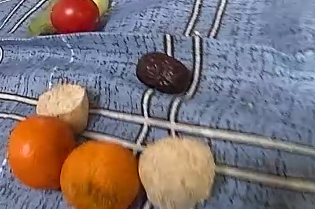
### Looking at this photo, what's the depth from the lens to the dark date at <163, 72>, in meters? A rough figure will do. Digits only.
0.17

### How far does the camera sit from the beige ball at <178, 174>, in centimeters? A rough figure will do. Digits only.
13

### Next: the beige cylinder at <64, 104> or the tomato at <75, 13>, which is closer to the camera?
beige cylinder

